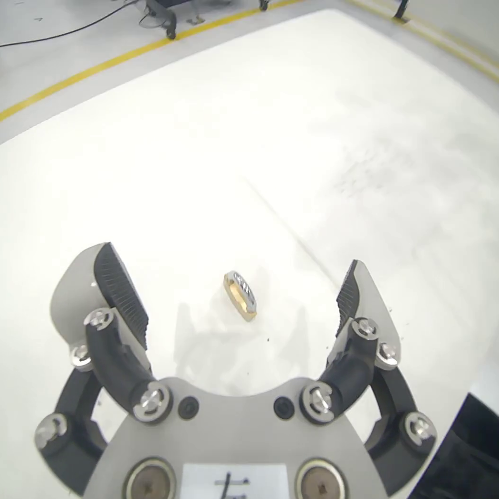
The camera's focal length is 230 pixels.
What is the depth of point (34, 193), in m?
0.263
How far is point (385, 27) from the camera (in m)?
2.043
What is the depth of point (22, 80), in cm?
141.8
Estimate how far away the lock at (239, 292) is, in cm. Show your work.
Physical span ≈ 5.1 cm
Edge pixels: (229, 272), (252, 318)
Span in the image = √((252 - 229)² + (318 - 272)²) = 51 px
Depth = focal length · physical span / span in the image = 230 · 5.1 / 51 = 23.0 cm
